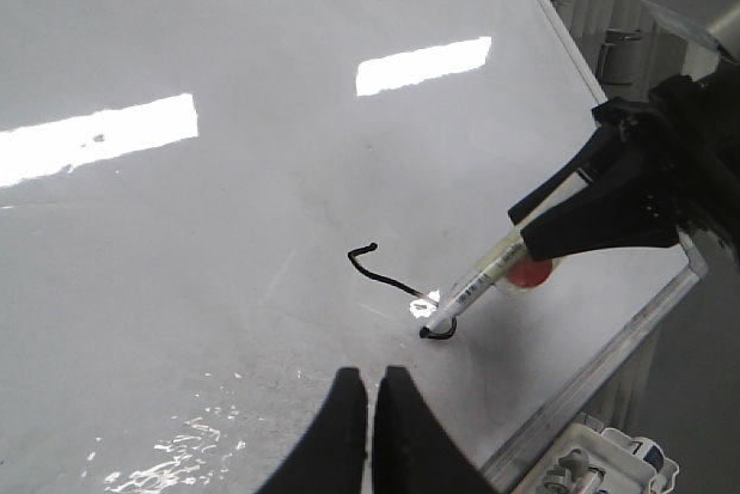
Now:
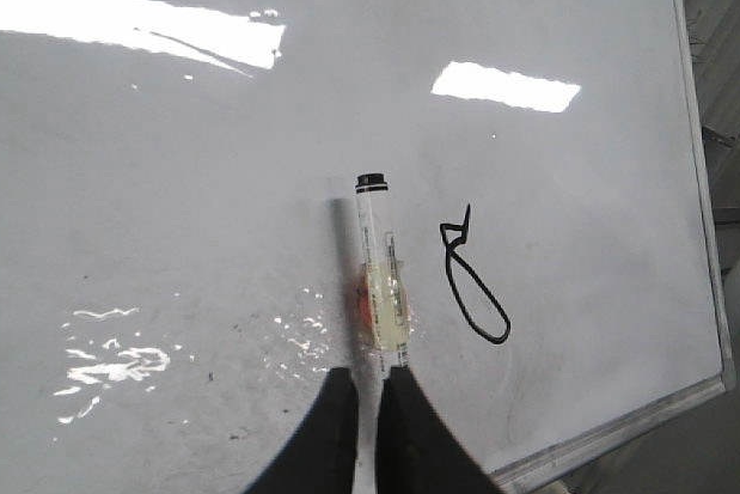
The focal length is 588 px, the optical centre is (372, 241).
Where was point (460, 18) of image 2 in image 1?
[294, 58]
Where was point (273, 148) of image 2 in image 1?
[147, 261]
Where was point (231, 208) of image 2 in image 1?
[125, 335]
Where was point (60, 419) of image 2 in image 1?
out of view
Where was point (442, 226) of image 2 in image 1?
[350, 255]
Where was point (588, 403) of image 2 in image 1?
[563, 352]
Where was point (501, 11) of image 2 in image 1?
[333, 33]
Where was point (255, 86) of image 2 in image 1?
[107, 212]
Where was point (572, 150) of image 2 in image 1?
[455, 127]
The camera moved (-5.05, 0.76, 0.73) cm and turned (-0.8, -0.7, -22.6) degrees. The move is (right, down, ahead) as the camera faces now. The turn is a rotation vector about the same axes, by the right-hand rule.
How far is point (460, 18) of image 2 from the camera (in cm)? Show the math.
In image 1: (294, 58)
Lens distortion: small
With the camera's turn undone = (294, 58) rotated by (0.8, 0.7, 22.6) degrees = (379, 35)
Disparity in x = 379 − 460 = -81 px
Pixels from centre = 379 − 372 = 7 px
Depth = (focal length × move right − pixels from centre × move ahead) ÷ disparity = (588 × (-5.05) − 7 × 0.73) ÷ (-81) = (-2969.4 − 5.11) ÷ (-81) = -2974.51 ÷ (-81) = 36.7 cm
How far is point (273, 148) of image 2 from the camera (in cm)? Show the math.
In image 1: (147, 261)
Lens distortion: small
With the camera's turn undone = (147, 261) rotated by (0.8, 0.7, 22.6) degrees = (166, 167)
Disparity in x = 166 − 273 = -107 px
Pixels from centre = 166 − 372 = -206 px
Depth = (focal length × move right − pixels from centre × move ahead) ÷ disparity = (588 × (-5.05) − (-206) × 0.73) ÷ (-107) = (-2969.4 − (-150.38)) ÷ (-107) = -2819.02 ÷ (-107) = 26.3 cm
